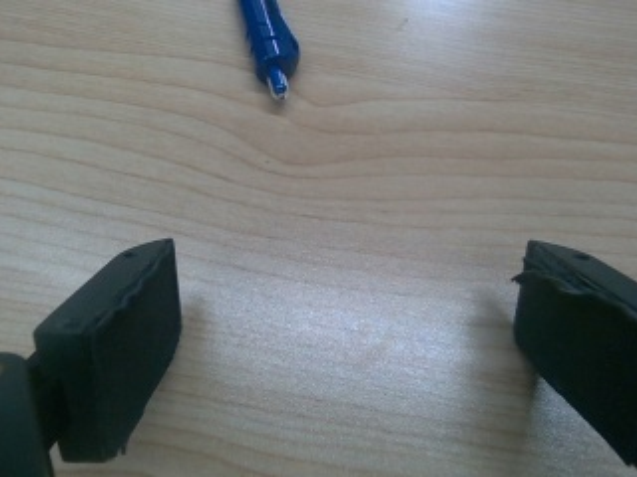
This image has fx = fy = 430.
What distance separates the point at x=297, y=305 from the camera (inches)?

4.2

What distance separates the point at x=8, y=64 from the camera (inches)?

5.7

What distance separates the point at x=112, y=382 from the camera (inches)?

2.5

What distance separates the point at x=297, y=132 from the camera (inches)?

5.2

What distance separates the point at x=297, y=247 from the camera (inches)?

4.5

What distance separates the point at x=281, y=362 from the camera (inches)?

4.0

